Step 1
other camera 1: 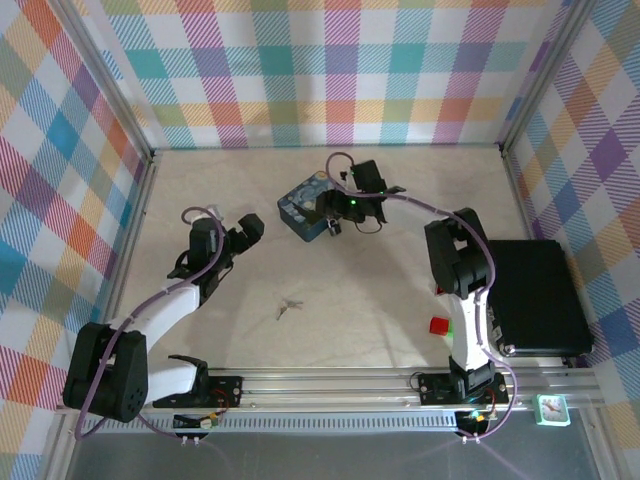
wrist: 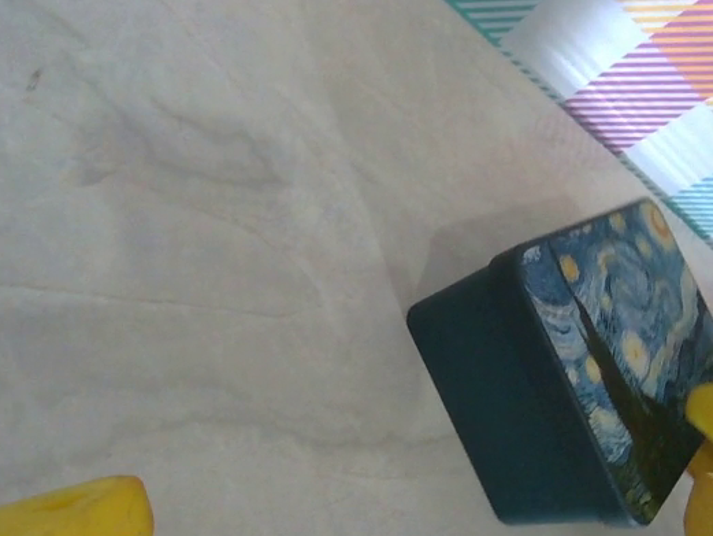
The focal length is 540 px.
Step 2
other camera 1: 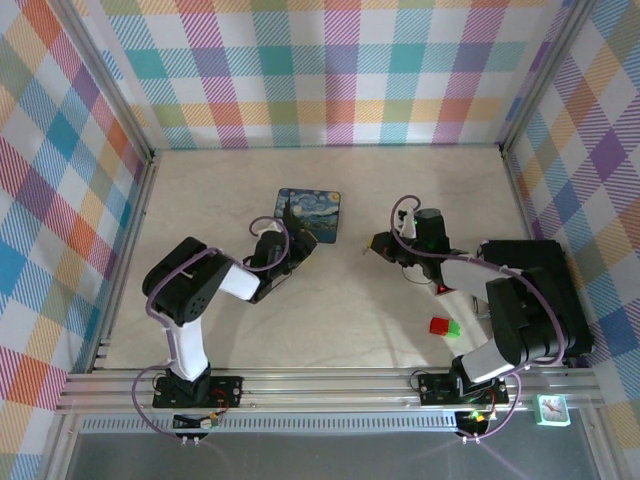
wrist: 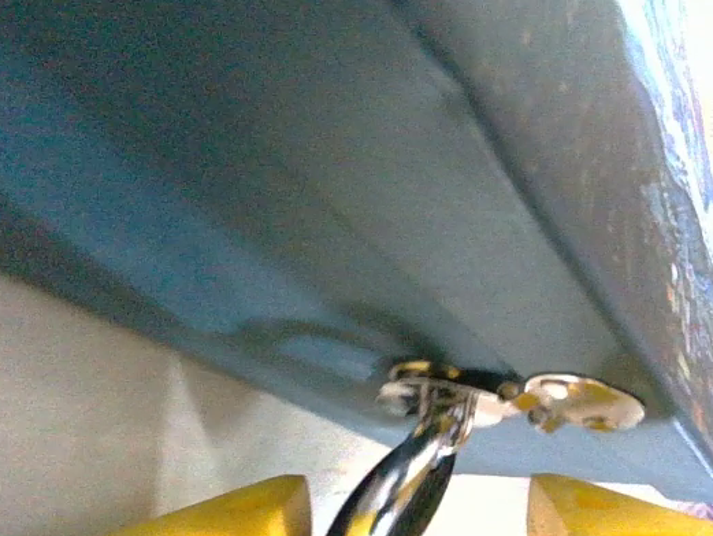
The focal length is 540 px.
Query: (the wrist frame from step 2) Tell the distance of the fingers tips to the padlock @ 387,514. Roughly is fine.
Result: 0.02 metres.
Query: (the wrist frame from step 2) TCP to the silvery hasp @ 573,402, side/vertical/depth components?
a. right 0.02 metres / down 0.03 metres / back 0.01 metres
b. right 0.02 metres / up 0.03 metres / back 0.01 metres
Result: b
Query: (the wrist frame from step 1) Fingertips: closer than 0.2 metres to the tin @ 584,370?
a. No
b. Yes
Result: b
